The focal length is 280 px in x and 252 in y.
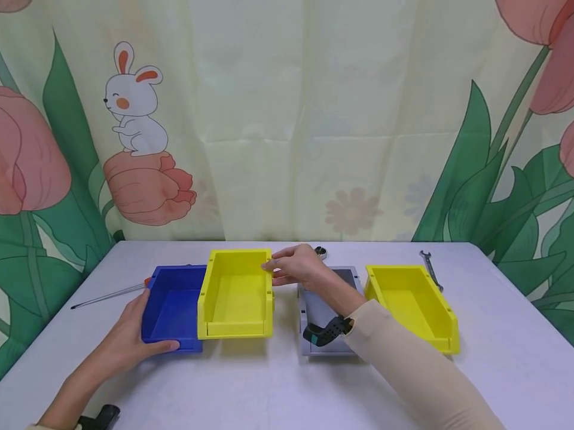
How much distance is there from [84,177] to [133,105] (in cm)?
25.2

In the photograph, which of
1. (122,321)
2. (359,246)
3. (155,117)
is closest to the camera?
(122,321)

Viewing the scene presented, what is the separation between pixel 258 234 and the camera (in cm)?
78.0

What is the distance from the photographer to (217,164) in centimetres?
65.0

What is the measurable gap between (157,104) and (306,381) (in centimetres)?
66.1

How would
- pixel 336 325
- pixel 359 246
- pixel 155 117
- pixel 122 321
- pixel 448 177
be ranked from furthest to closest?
pixel 359 246 → pixel 448 177 → pixel 155 117 → pixel 122 321 → pixel 336 325

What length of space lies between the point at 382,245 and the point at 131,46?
76.8 cm

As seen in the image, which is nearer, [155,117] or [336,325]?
[336,325]

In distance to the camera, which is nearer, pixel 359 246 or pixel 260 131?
pixel 260 131

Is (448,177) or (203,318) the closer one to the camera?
(203,318)

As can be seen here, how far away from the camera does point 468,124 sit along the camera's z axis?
61.5 centimetres

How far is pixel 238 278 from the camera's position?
1.948ft

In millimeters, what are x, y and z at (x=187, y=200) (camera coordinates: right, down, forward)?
(-267, -45, 743)

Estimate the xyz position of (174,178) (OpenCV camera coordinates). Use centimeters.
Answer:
(-28.6, -10.2, 70.0)

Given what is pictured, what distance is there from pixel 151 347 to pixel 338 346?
0.299m

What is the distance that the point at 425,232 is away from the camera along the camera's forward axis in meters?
0.784

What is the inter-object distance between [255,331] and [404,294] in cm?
34.8

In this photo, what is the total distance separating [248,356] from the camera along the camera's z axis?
1.647ft

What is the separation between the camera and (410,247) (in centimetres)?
77.9

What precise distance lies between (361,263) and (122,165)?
2.108 feet

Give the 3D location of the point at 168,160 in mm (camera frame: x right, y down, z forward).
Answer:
(-288, -146, 670)

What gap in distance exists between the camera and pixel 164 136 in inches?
24.88

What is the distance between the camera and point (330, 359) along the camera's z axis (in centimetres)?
49.6
